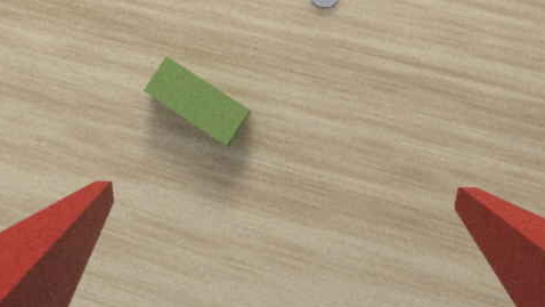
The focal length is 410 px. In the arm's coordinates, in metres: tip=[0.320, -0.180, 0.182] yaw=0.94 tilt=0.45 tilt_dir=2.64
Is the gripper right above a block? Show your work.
Block: pixel (197, 101)
Going straight down, the gripper lands at: (278, 174)
Error right in the image ≈ -0.046 m
Error up in the image ≈ 0.042 m
Image right, in the arm's axes = (cos(yaw), sin(yaw)) = (cos(0.94), sin(0.94)) = (0.590, 0.808)
Image up, in the arm's axes = (-sin(yaw), cos(yaw)) = (-0.808, 0.590)
Move = error right · image right + error up · image up = -0.046 · (0.590, 0.808) + 0.042 · (-0.808, 0.590) = (-0.061, -0.012) m
New position = tip + move = (0.320, -0.180) + (-0.061, -0.012) = (0.259, -0.192) m
Distance to move = √((-0.061)² + (-0.012)²) = 0.062 m
Lined up (within 0.02 m)? 0.062 ≥ 0.02, so no
